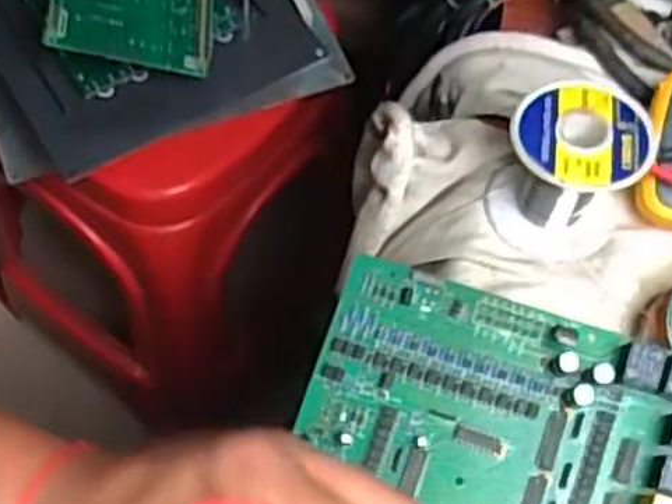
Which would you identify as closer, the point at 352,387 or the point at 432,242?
the point at 352,387

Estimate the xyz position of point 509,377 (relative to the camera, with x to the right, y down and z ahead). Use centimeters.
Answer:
(7.8, 5.8, 41.0)

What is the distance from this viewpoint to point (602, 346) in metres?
0.410

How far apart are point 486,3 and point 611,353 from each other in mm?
266

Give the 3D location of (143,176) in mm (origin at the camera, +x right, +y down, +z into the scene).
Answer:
(-156, -60, 699)

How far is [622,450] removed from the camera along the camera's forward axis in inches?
15.76

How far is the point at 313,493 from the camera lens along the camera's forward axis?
0.256m

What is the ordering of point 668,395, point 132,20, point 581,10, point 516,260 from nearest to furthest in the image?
point 668,395 → point 516,260 → point 581,10 → point 132,20

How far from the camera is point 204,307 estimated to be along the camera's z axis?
2.864ft

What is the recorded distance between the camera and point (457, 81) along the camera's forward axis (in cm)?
55.3

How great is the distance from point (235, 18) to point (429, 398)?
39.6cm

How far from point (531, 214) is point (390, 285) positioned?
0.101 metres

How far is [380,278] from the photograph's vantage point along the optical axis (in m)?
0.422

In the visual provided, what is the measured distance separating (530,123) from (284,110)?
34.5 cm

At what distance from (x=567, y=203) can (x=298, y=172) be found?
14.95 inches

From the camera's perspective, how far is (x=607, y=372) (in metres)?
0.393

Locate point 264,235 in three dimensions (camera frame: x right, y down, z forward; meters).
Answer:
(-0.070, -0.015, 0.844)

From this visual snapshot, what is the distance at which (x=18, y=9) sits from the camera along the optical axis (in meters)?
0.673

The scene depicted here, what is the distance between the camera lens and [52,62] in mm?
647

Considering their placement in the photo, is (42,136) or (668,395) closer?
(668,395)

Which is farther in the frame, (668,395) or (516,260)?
(516,260)

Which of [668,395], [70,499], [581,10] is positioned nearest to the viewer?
[70,499]

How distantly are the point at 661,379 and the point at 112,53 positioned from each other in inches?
16.44
